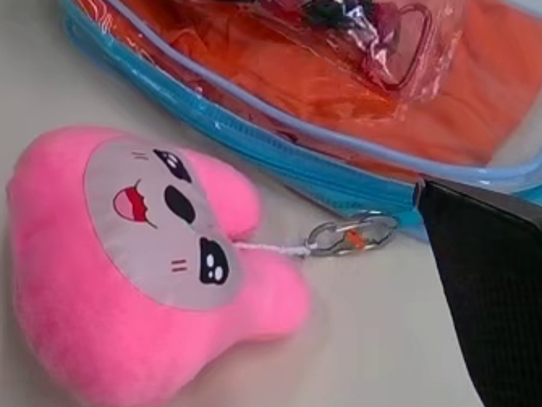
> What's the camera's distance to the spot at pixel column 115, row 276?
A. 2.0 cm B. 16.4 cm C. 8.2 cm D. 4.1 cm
B
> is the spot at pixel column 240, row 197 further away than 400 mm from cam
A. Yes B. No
B
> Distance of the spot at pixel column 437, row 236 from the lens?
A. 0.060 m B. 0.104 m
B
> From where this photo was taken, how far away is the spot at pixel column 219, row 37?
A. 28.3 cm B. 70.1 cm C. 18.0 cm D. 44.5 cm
A
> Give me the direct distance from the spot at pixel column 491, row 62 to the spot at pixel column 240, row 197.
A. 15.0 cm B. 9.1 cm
A
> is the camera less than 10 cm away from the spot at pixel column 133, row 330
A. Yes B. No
B
